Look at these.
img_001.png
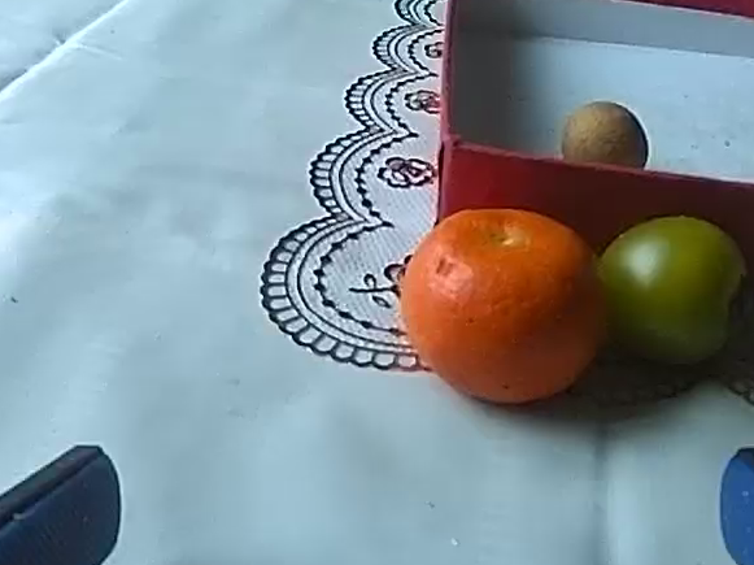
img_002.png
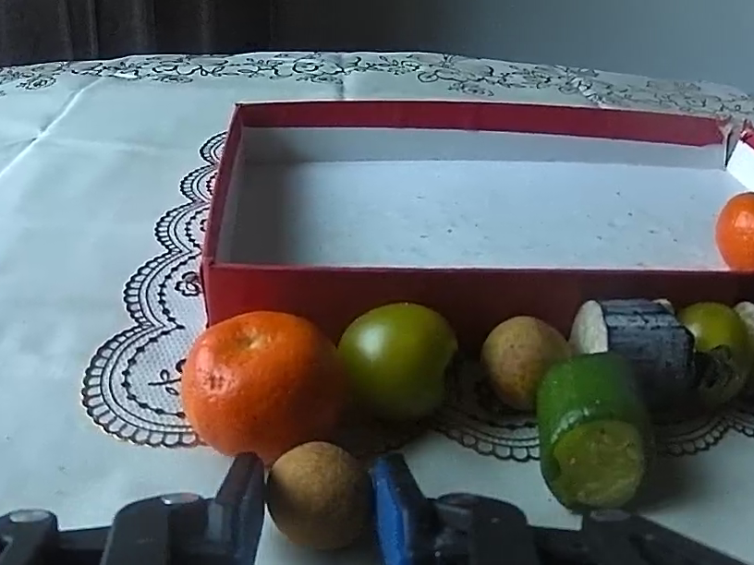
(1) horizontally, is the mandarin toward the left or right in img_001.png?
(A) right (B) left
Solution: (A) right
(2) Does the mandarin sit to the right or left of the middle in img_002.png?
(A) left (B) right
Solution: (A) left
